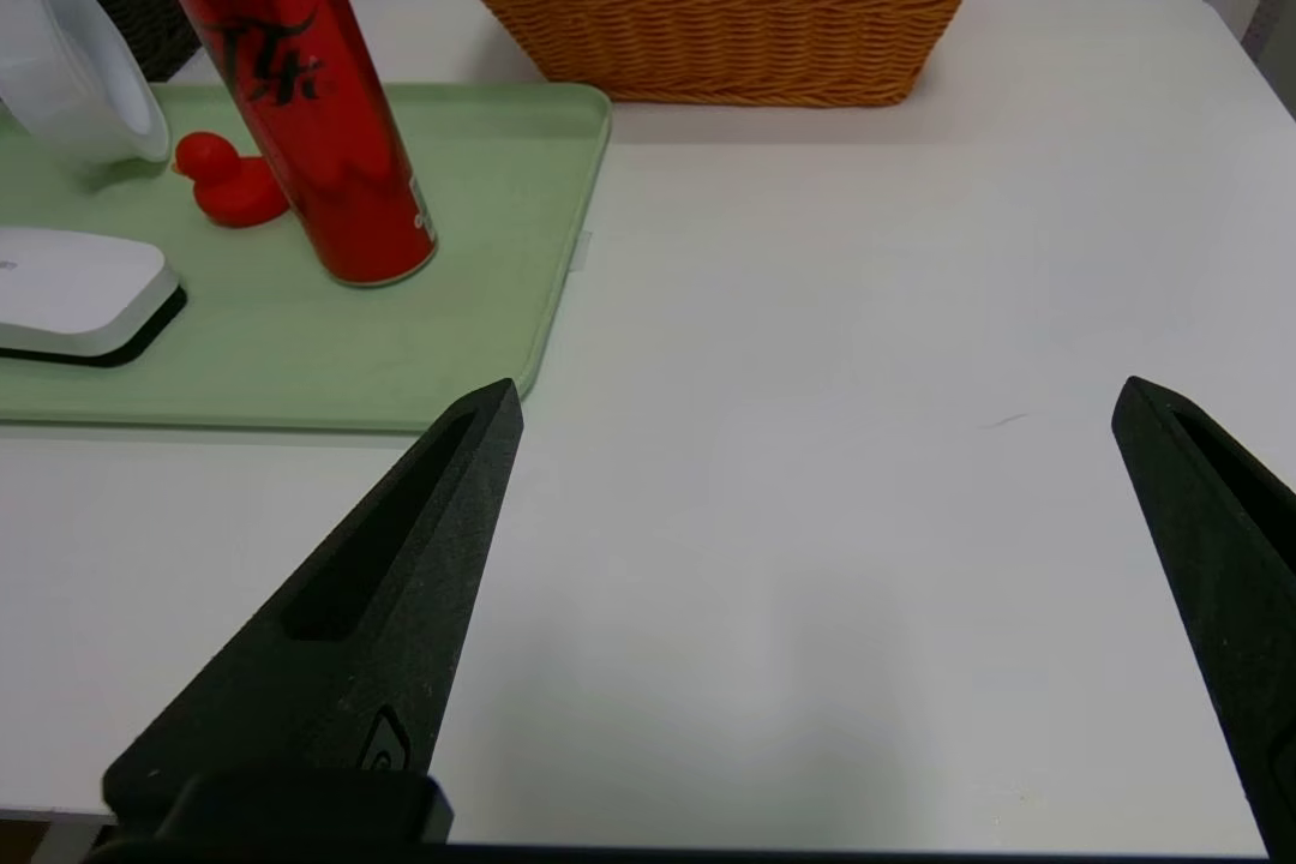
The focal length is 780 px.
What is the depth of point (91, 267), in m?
0.345
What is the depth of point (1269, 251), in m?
0.378
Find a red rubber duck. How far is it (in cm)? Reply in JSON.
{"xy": [238, 193], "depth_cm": 39.6}
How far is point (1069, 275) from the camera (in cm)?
37.2
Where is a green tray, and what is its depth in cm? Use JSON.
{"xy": [291, 352], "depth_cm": 34.9}
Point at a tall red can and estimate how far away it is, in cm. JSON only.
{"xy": [286, 46], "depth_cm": 28.5}
